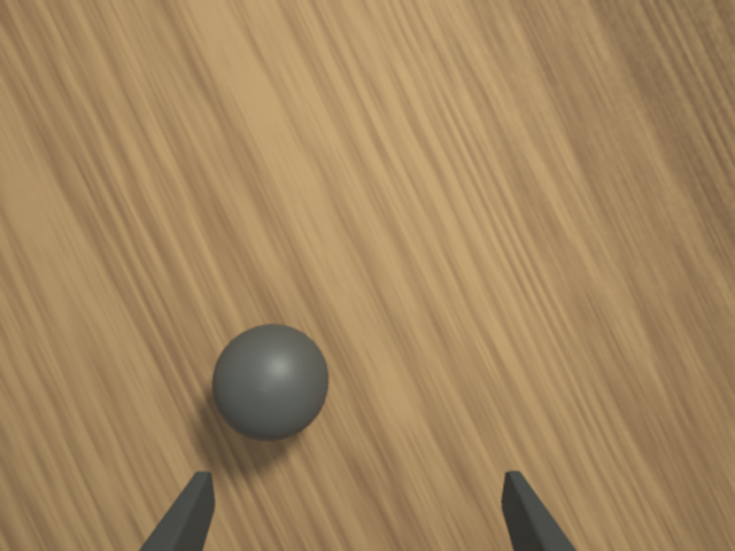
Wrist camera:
Query: Q: distance between the ball near 270,382 and the spot at pixel 402,312?
Result: around 3.5 inches
Query: What's the depth of the spot at pixel 309,67 in this frame?
Result: around 11.0 inches
Query: How do the ball near 270,382 and the spot at pixel 141,18 compare, which is closer to the camera?
Result: the ball near 270,382
